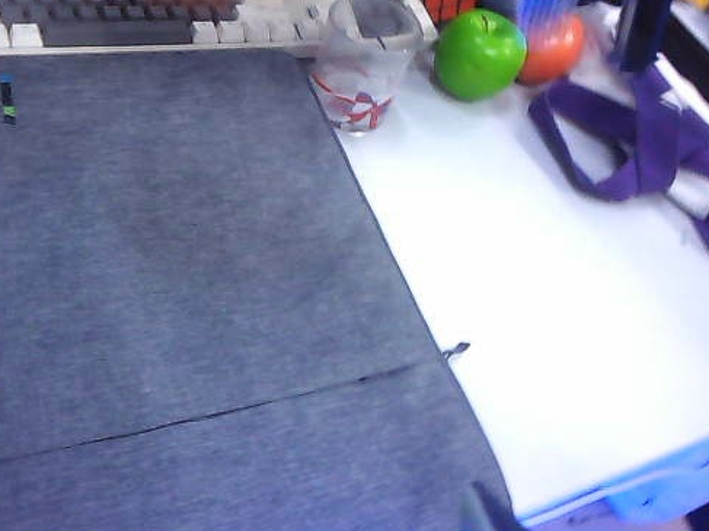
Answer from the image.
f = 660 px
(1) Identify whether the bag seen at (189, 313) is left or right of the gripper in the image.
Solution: left
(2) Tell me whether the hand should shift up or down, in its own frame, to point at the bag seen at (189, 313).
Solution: down
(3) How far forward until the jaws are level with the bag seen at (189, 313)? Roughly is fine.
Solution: 0.26 m
